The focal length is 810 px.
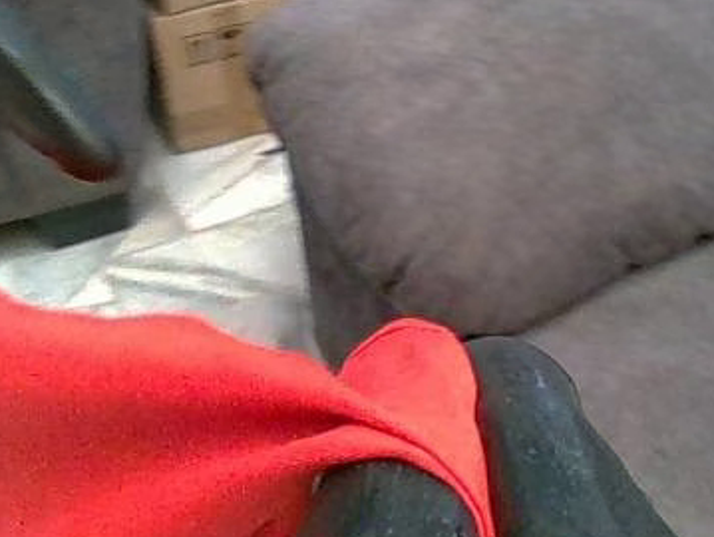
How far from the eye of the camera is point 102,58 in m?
1.015

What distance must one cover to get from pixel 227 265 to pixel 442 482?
44.09 inches

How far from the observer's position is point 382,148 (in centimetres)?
45.7

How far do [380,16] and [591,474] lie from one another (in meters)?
0.462

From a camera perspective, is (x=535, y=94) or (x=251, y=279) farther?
(x=251, y=279)

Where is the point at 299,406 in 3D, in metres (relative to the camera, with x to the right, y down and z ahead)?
(-0.005, 0.013, 0.074)

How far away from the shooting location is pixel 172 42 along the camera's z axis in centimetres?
122.9

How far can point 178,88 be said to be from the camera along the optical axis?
1272mm

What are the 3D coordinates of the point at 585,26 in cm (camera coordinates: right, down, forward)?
(13.9, -14.7, 49.7)

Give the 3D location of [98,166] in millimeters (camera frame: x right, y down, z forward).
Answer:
(-63, -25, 195)

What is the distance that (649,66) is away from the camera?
0.495 m

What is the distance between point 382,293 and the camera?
477 millimetres

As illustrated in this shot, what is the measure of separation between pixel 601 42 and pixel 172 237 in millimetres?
837

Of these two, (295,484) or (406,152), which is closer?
(295,484)

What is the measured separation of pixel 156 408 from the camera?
3.48 inches

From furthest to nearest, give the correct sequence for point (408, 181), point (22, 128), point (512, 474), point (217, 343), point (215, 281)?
point (215, 281)
point (408, 181)
point (22, 128)
point (217, 343)
point (512, 474)

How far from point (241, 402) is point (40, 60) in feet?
0.468

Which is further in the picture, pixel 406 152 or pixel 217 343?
pixel 406 152

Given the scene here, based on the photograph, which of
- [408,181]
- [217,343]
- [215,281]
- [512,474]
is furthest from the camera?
[215,281]

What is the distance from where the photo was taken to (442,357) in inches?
3.11

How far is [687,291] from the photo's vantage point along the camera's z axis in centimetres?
49.6

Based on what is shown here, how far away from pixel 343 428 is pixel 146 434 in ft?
0.107

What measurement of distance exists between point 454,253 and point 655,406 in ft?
0.459
